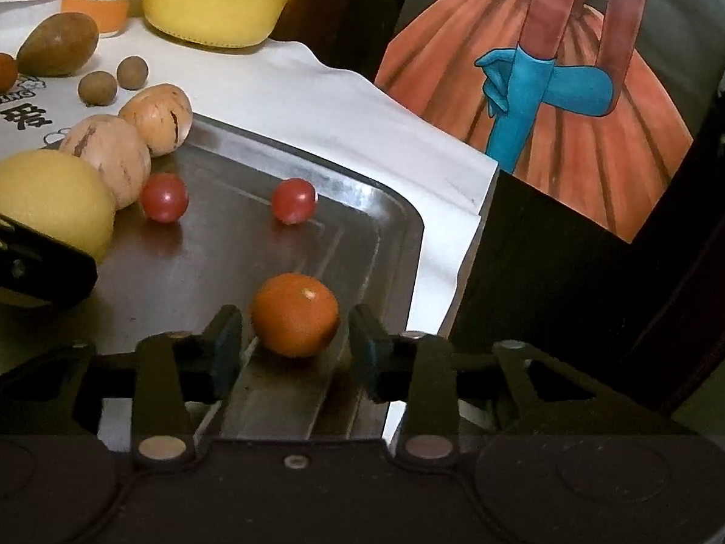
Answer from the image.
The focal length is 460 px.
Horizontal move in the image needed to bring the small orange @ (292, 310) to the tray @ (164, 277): left.
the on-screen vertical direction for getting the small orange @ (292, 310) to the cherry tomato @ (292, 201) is up
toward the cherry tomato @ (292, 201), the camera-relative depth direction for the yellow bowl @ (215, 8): closer
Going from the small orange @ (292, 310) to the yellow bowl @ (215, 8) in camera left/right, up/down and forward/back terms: 3.4 inches to the left, 9.9 inches up and 11.8 inches forward.
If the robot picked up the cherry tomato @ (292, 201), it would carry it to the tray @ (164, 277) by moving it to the left in the frame.
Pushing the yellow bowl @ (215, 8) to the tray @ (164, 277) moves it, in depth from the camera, closer
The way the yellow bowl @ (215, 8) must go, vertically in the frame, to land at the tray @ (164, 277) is down.
